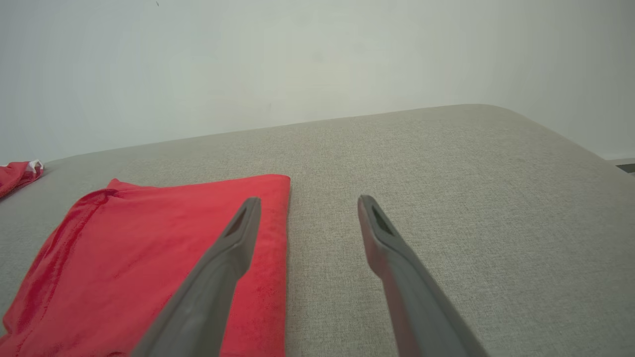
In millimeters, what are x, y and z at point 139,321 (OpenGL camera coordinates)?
(-125, -86, -163)

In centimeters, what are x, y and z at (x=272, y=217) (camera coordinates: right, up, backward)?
(-4.2, -1.8, -21.6)

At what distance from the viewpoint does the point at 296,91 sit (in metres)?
0.590

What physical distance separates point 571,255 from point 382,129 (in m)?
0.271

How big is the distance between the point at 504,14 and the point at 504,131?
1.130 feet

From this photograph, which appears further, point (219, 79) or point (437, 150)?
point (219, 79)

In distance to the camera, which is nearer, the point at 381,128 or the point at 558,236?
the point at 558,236

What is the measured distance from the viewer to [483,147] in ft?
1.012

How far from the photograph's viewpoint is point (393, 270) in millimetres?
75

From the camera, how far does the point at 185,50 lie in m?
0.540

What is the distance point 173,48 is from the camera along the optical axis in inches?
21.20

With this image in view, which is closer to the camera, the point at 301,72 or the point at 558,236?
the point at 558,236

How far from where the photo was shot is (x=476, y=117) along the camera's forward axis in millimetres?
394

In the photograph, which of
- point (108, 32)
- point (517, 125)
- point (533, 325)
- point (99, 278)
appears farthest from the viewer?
point (108, 32)

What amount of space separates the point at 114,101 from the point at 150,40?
196 millimetres

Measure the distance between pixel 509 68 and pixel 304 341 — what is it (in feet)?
2.338

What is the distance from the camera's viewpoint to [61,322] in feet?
0.548

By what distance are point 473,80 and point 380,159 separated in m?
0.451

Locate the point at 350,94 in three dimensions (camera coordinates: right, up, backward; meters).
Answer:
(0.079, 0.252, -0.593)

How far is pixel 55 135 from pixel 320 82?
0.766 meters

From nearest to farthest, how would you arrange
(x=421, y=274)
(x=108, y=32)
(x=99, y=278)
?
(x=421, y=274) → (x=99, y=278) → (x=108, y=32)

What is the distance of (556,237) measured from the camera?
190 millimetres

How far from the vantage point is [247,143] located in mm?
404
